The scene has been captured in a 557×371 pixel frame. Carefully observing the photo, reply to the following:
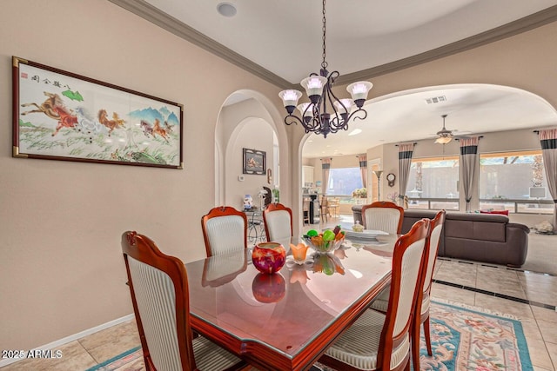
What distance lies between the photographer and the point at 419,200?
8.88 m

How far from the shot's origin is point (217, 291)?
3.88 feet

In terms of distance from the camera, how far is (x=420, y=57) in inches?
121

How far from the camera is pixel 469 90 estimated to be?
422 cm

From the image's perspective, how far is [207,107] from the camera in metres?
2.93

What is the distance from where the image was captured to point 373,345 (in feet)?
3.83

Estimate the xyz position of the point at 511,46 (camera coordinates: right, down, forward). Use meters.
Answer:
(2.33, -1.39, 2.56)

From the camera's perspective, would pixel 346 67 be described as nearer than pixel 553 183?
Yes

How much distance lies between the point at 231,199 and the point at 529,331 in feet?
15.8

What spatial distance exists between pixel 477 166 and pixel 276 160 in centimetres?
630

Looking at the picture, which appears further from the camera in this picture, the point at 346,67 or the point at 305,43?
the point at 346,67

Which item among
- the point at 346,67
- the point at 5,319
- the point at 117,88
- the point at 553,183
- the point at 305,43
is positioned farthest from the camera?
the point at 553,183

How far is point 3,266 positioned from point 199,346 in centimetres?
153

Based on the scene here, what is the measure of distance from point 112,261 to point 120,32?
77.1 inches

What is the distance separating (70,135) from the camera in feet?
6.31

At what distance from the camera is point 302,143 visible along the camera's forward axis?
14.1 ft

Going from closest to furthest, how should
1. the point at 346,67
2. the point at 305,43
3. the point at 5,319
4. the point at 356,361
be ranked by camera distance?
1. the point at 356,361
2. the point at 5,319
3. the point at 305,43
4. the point at 346,67

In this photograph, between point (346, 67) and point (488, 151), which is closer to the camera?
point (346, 67)

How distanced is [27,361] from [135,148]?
5.49ft

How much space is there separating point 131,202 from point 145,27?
64.1 inches

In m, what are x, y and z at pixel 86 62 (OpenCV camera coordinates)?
(-1.51, -0.97, 2.01)

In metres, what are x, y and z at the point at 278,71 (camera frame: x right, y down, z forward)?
(0.01, -1.59, 3.57)

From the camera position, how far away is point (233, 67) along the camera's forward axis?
322cm
